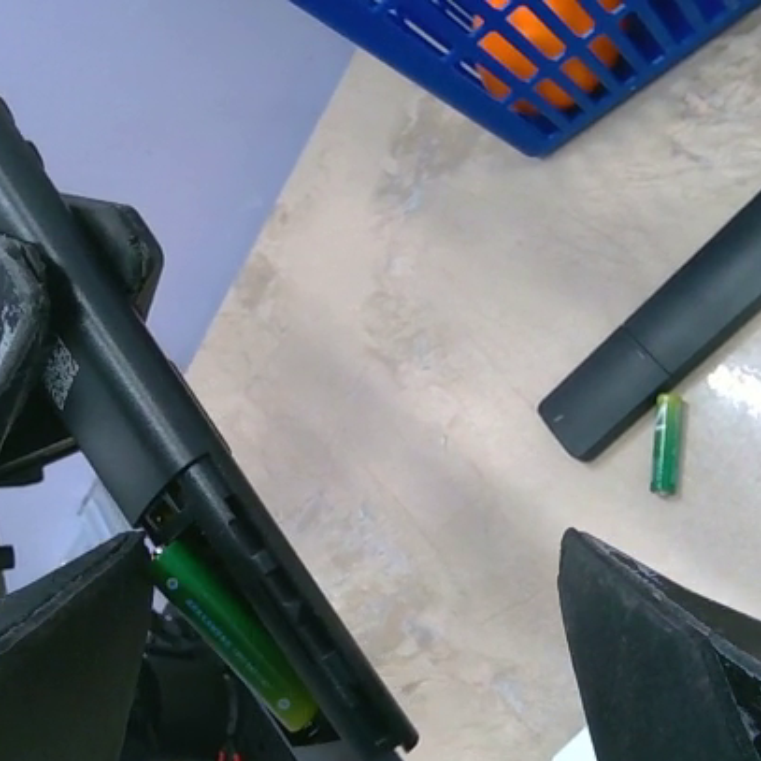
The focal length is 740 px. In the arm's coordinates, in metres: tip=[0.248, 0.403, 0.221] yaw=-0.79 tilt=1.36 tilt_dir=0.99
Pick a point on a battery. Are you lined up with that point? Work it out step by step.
Battery: at (193, 588)
Where the gripper would land, going straight down: (357, 548)
Gap right in the image ≈ -0.017 m
Gap up in the image ≈ -0.010 m
Image right, in the arm's axes = (cos(yaw), sin(yaw)) = (cos(-0.79), sin(-0.79)) = (0.704, -0.710)
Image up, in the arm's axes = (-sin(yaw), cos(yaw)) = (0.710, 0.704)
Move = gap right × image right + gap up × image up = -0.017 × (0.704, -0.710) + (-0.010) × (0.710, 0.704) = (-0.019, 0.005) m
New position = tip + move = (0.248, 0.403) + (-0.019, 0.005) = (0.229, 0.408) m
Distance to move = √((-0.019)² + 0.005²) = 0.01965 m
Lined up (within 0.02 m)? 0.01965 < 0.02, so yes
